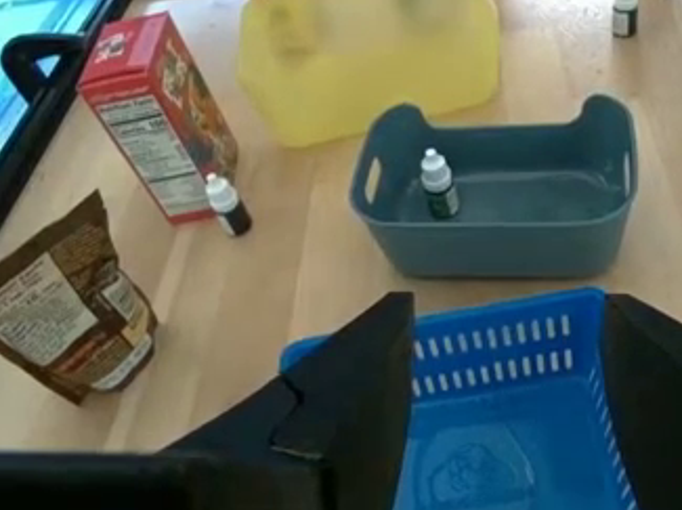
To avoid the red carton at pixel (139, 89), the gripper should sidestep right.
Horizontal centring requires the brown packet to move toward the right.
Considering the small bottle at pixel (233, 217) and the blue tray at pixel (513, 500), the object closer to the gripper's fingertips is the blue tray.
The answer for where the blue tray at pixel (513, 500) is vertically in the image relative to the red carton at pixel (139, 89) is down.
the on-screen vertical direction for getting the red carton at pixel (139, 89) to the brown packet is down
